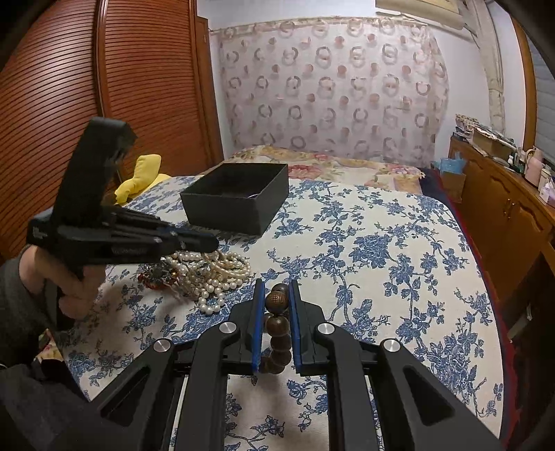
- What's nearer the camera in this picture, the spot at (388, 195) or the spot at (284, 75)?
- The spot at (388, 195)
- Tell me if the spot at (412, 215) is farther away than the bed at (382, 250).
- Yes
- What margin of depth does the spot at (174, 144) have over the spot at (184, 311)?
- 89.2 centimetres
- how far behind the spot at (175, 260), depth-wise, is the spot at (445, 141)?
- 121.8 centimetres
- Any idea how far the bed at (382, 250) is from the spot at (174, 144)?
- 124.8 centimetres
